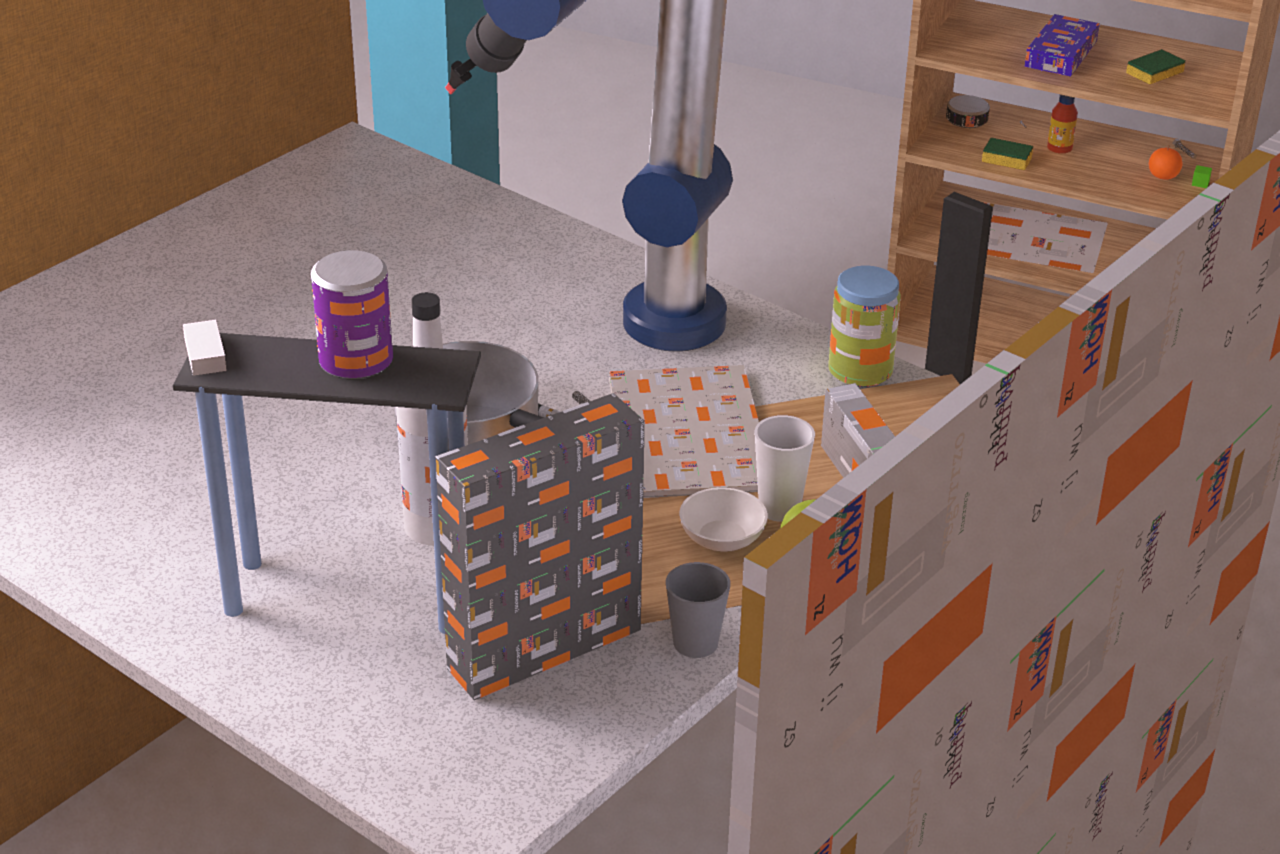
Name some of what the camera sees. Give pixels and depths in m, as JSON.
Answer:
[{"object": "cup", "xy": [697, 607], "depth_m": 2.151}, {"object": "bowl", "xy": [723, 518], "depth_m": 2.388}]

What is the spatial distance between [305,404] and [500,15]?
53.3 centimetres

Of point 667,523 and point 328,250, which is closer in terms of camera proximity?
point 667,523

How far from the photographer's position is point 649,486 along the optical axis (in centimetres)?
242.7

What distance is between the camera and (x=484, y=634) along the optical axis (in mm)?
2103

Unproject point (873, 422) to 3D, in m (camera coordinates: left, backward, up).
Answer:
(-0.268, -2.409, 0.005)

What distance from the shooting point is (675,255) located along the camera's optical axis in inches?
103.28

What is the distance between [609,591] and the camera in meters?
2.18

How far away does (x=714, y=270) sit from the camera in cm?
457.6

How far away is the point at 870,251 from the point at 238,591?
265.4 cm

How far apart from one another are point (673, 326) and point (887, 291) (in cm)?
28.5

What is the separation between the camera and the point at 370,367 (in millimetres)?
2080

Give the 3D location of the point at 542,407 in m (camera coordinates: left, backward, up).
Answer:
(0.118, -2.548, 0.024)

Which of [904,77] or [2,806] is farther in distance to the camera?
[904,77]

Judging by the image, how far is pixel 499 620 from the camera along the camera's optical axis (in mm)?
2105

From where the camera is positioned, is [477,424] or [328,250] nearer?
[477,424]

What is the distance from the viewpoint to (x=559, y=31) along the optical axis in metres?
5.55

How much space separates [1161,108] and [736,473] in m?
1.74
